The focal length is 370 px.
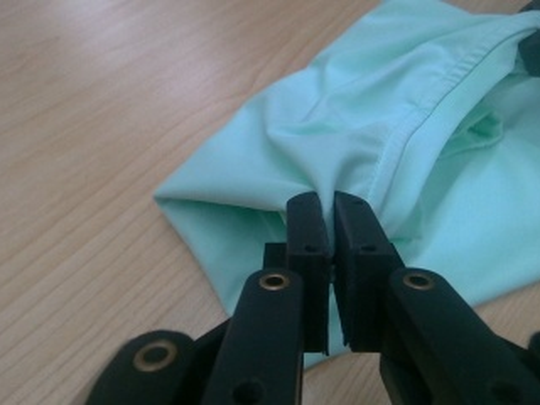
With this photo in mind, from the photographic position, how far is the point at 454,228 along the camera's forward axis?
0.15 meters

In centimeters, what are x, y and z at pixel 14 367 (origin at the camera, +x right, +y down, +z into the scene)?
(-9.5, 6.2, 14.0)

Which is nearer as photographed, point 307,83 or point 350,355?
point 350,355

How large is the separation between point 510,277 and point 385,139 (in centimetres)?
7.1

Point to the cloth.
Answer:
(436, 159)

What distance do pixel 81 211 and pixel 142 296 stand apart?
0.06 m

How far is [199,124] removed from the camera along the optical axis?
0.675ft

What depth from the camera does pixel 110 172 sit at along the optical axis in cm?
19.3

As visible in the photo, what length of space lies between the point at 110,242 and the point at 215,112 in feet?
0.30

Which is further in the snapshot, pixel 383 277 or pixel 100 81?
pixel 100 81

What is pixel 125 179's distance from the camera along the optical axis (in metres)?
0.19

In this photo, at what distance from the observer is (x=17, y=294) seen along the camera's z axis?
0.16 metres

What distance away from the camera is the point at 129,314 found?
14.8cm

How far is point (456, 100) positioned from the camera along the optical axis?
0.14m

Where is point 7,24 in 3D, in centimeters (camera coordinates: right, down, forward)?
(-20.5, -14.0, 29.5)

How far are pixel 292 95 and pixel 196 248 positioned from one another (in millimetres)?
87

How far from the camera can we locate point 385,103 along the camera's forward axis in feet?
0.52

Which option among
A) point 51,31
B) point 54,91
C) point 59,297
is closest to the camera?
point 59,297
